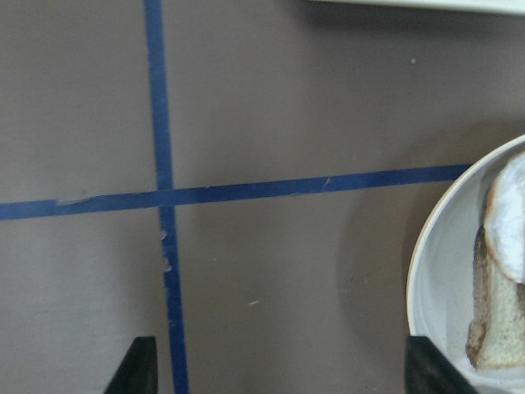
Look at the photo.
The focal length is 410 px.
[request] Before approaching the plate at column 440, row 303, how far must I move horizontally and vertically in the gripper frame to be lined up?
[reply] right: 11.7 cm, down: 2.5 cm
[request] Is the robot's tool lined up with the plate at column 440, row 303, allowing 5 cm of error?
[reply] no
